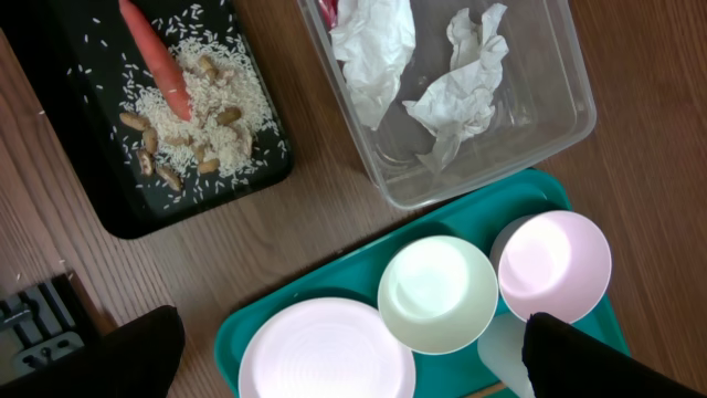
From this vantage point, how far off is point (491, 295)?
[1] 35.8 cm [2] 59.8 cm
1
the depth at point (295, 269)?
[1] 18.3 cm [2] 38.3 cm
2
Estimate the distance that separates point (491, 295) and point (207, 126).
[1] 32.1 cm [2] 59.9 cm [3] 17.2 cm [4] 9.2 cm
1
